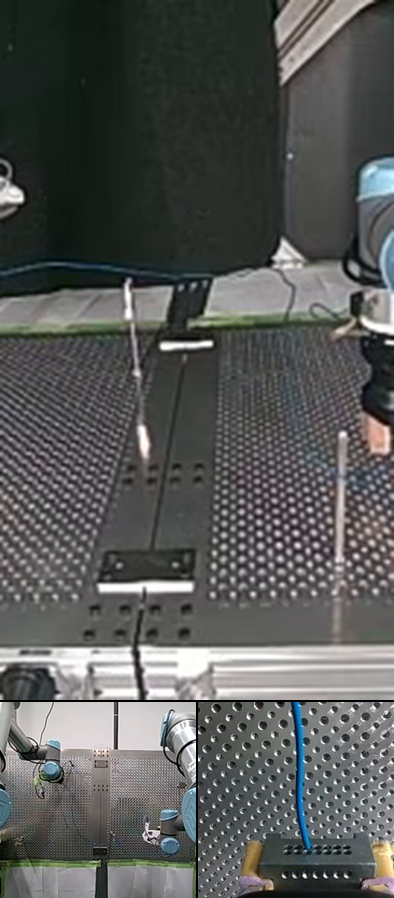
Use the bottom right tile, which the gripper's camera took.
Query: What's the depth of the spot at pixel (198, 771) in this frame? I need it in centimeters. A rough figure will do. Answer in a sentence.
Result: The camera is 35 cm from the spot at pixel (198, 771).
Query: please estimate depth for the spot at pixel (353, 729)
I need it in centimeters. A rough figure will do. Tell me briefly.
Result: Roughly 32 cm.
Query: What's farther from the viewpoint: the spot at pixel (314, 706) or the spot at pixel (275, 804)? Answer in a sentence.
Result: It would be the spot at pixel (275, 804).
